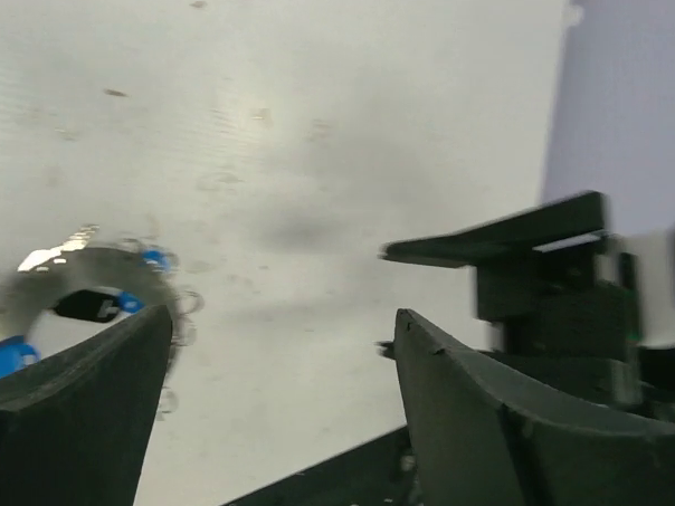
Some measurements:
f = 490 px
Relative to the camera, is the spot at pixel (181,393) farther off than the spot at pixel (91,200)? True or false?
true
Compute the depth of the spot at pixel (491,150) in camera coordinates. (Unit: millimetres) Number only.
685
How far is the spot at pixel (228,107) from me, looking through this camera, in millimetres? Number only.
374
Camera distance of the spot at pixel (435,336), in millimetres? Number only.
115
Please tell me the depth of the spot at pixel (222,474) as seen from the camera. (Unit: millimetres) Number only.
428
